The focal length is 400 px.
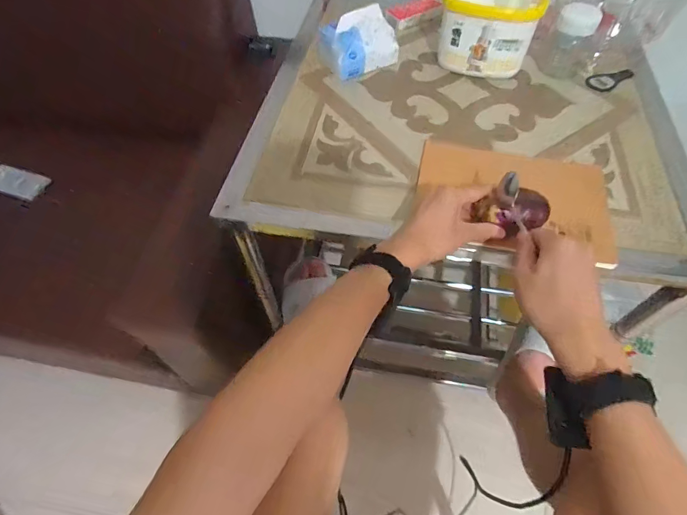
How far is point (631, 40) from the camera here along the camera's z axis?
2.409ft

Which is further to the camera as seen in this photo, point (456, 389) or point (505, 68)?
point (456, 389)

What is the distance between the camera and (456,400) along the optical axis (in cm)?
101.7

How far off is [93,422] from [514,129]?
1492 millimetres

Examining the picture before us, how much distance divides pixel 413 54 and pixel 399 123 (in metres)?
0.184

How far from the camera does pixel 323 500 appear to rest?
1.067 feet

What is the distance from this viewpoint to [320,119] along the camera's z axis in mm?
647

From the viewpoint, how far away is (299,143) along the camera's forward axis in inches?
24.41

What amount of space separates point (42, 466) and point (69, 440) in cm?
8.8

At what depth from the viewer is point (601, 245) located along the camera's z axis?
49.1 cm

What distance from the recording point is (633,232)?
510 mm

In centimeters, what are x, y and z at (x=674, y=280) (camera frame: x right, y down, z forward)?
(42.5, 2.9, 49.9)

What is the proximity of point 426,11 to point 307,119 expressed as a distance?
371mm

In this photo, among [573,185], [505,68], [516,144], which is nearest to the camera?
[573,185]

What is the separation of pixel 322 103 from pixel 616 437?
59.2 centimetres

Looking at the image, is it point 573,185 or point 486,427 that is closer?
point 573,185

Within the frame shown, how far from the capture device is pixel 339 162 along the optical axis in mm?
596

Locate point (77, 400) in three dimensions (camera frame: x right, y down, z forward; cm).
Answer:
(-84.5, 45.4, 128.6)

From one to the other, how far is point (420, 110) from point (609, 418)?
0.520m

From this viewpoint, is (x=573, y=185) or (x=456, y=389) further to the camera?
(x=456, y=389)

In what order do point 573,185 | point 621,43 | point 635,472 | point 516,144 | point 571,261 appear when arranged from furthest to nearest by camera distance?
point 621,43 > point 516,144 > point 573,185 > point 571,261 > point 635,472

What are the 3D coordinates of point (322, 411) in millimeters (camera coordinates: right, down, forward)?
(-17, 124, 318)

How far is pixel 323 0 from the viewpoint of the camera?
88.3 cm
